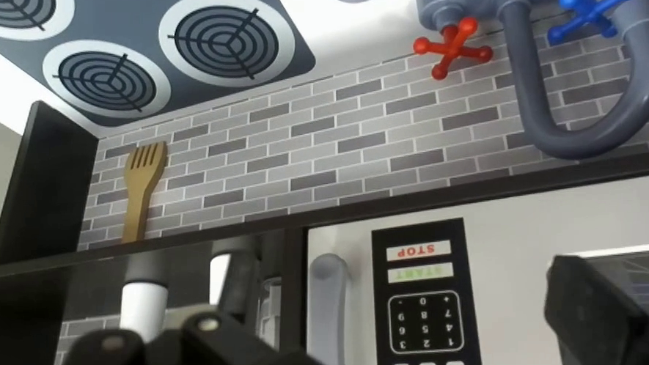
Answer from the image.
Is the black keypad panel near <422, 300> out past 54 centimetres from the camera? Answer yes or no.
No.
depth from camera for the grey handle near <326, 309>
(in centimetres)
25.7 centimetres.
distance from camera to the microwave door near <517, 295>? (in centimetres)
24.9 centimetres.
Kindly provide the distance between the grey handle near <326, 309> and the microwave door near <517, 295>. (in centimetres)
8.8 centimetres.
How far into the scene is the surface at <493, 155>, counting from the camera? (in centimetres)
41.1 centimetres.
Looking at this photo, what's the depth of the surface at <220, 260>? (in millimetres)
345 millimetres.
